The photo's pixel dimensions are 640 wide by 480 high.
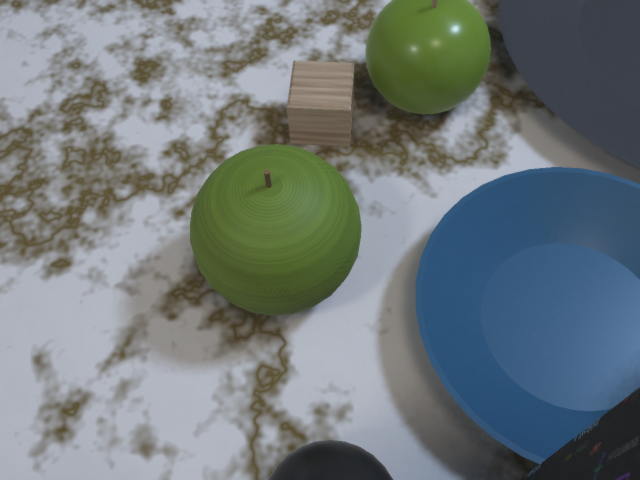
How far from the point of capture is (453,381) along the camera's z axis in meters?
0.297

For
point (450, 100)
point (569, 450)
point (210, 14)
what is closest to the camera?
point (569, 450)

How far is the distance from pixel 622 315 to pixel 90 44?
1.179 feet

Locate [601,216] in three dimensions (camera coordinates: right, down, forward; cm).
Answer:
(14.7, -1.2, 34.8)

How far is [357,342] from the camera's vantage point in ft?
1.084

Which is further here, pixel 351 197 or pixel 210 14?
pixel 210 14

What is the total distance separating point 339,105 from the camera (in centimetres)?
36.1

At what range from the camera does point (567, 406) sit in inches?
12.13

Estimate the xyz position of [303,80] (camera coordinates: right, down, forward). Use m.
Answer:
(-0.009, -0.089, 0.370)

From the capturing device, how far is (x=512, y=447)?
28.0 cm

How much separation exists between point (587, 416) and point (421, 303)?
9.0cm

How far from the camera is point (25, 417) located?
316 mm

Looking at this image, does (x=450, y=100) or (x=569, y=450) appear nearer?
(x=569, y=450)

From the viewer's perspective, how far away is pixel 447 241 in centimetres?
33.4

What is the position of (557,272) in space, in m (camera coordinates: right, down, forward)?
(0.122, 0.017, 0.342)

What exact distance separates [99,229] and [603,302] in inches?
10.55

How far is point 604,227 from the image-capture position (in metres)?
0.348

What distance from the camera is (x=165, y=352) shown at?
33.1 cm

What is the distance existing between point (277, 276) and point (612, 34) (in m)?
0.287

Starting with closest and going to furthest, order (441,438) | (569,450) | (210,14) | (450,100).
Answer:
(569,450), (441,438), (450,100), (210,14)

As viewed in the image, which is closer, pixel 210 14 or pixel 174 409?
pixel 174 409

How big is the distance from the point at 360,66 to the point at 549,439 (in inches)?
9.76

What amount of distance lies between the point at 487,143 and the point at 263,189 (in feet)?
0.535
